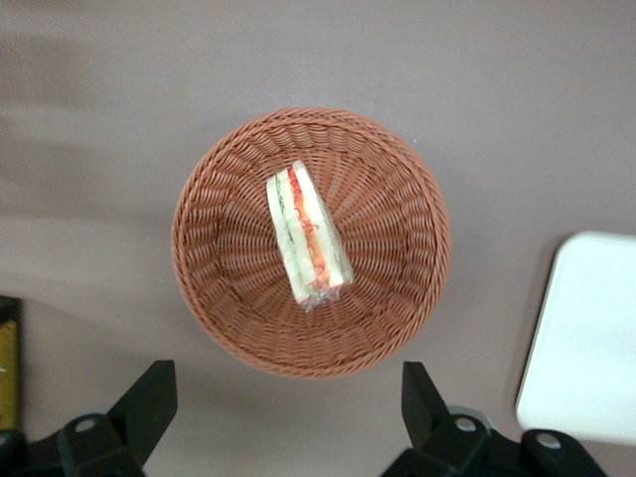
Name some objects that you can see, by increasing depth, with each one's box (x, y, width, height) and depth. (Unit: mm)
- wrapped sandwich: [266, 161, 88, 150]; 341 mm
- brown wicker basket: [173, 108, 277, 271]; 437 mm
- white plastic tray: [517, 232, 119, 212]; 493 mm

